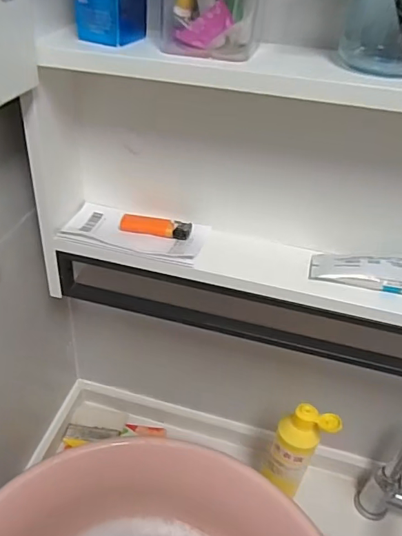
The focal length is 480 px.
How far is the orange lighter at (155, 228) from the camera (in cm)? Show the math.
Edge pixels: (119, 221), (191, 232)
Physical size ≈ 8.3 cm
Size in pixels = √((191 − 119)² + (232 − 221)²) = 73 px
Distance = focal length × physical size / size in pixels = 480 × 8.3 / 73 = 54.6 cm
